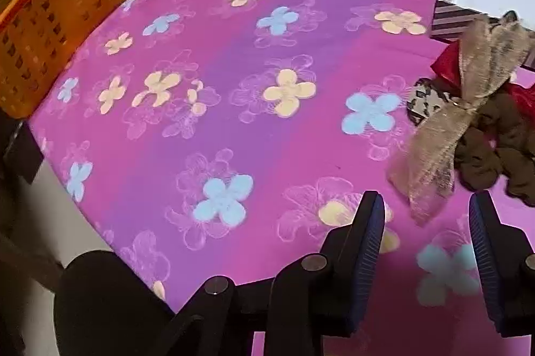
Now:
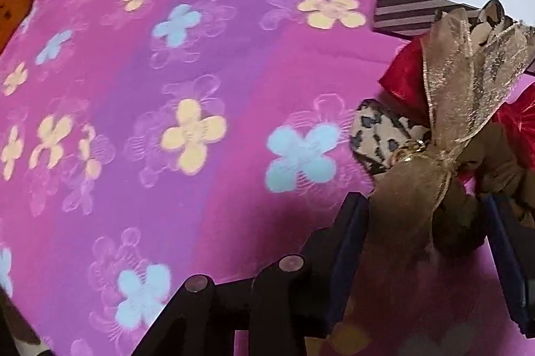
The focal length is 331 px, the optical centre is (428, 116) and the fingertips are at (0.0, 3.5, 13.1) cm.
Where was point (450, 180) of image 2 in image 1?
[471, 123]
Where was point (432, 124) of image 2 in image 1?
[462, 88]
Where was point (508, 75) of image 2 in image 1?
[514, 55]
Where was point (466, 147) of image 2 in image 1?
[484, 104]
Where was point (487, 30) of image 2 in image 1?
[502, 28]
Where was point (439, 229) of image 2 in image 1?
[460, 157]
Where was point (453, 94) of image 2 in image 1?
[476, 66]
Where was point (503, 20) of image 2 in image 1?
[516, 23]
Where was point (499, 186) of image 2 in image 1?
[510, 140]
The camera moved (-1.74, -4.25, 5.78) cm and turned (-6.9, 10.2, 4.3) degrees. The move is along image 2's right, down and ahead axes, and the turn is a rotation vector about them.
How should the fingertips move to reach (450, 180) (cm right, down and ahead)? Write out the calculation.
Match in image 1: (471, 123)
Lens distortion: small
Without the rotation = (471, 123) rotated by (6.9, -10.2, -4.3) degrees = (411, 82)
Disparity in y = 82 - 180 = -98 px
Pixels from centre = 82 - 116 = -34 px
Depth = (focal length * move down - pixels from centre * move ahead) / disparity = (331 * (-4.25) - (-34) * 5.78) / (-98) = (-1406.75 - (-196.52)) / (-98) = -1210.23 / (-98) = 12.3 cm
Right of the camera = (x - centre x) * depth / focal length = (450 - 428) * 12.3 / 331 = 0.8 cm
Down from the camera = (y - centre y) * depth / focal length = (180 - 116) * 12.3 / 331 = 2.4 cm
Offset = (right, down, depth) - fingertips = (0.8, 2.4, 12.3) - (0.0, 3.5, 13.1) = (0.8, -1.1, -0.8) cm
Between the fingers? maybe
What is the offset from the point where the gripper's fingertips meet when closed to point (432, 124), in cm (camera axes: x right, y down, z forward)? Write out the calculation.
Match in image 1: (462, 88)
Lens distortion: small
Without the rotation = (462, 88) rotated by (6.9, -10.2, -4.3) degrees = (399, 47)
Disparity in y = 47 - 124 = -77 px
Pixels from centre = 47 - 116 = -69 px
Depth = (focal length * move down - pixels from centre * move ahead) / disparity = (331 * (-4.25) - (-69) * 5.78) / (-77) = (-1406.75 - (-398.82)) / (-77) = -1007.93 / (-77) = 13.1 cm
Right of the camera = (x - centre x) * depth / focal length = (432 - 428) * 13.1 / 331 = 0.2 cm
Down from the camera = (y - centre y) * depth / focal length = (124 - 116) * 13.1 / 331 = 0.3 cm
Offset = (right, down, depth) - fingertips = (0.2, 0.3, 13.1) - (0.0, 3.5, 13.1) = (0.2, -3.2, 0.0) cm
Between the fingers? no
